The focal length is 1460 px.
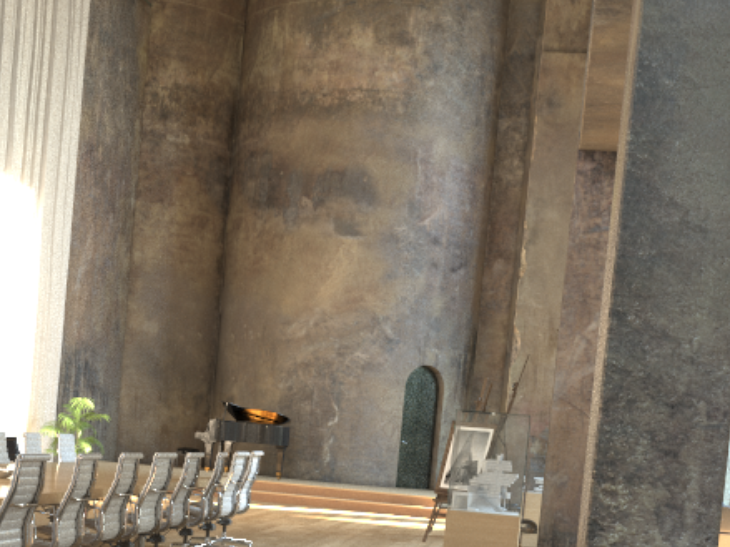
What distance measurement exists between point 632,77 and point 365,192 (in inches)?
852

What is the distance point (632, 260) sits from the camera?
17.2 ft

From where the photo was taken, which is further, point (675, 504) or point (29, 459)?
point (29, 459)

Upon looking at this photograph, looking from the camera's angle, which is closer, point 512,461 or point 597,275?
point 597,275

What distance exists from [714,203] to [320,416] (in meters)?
21.6

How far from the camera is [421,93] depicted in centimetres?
2732

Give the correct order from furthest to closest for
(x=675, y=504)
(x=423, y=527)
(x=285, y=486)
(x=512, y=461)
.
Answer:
(x=512, y=461) → (x=285, y=486) → (x=423, y=527) → (x=675, y=504)

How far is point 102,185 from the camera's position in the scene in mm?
25632

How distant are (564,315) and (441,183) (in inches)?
577

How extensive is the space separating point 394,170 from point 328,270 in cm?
213

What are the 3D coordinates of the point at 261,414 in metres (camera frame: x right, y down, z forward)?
(-1.79, 2.45, 25.55)

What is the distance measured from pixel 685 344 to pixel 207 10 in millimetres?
24381

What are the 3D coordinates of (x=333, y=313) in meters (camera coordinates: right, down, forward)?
(-0.57, 0.73, 26.75)

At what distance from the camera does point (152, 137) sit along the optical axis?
1098 inches

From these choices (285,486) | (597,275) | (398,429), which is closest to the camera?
(597,275)

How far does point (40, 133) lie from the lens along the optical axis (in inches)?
870

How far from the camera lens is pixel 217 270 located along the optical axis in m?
28.8

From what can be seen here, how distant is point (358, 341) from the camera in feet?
87.6

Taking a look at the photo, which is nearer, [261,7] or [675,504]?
[675,504]

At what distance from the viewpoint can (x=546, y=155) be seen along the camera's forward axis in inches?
791

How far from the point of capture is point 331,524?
64.8ft

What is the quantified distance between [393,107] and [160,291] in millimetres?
5454

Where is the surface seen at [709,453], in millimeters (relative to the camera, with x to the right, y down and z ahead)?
(1184, 622, 5121)
